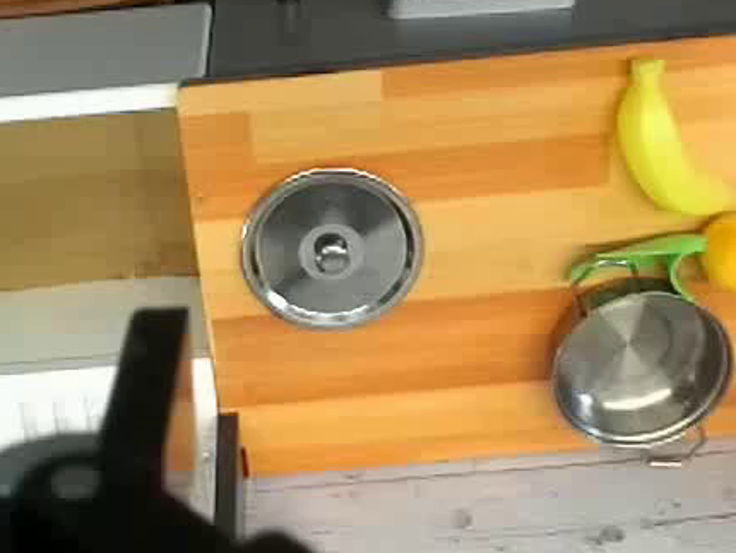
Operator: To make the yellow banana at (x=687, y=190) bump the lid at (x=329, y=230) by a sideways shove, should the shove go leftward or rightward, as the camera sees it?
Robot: leftward
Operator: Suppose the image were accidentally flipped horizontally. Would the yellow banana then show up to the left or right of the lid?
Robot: left
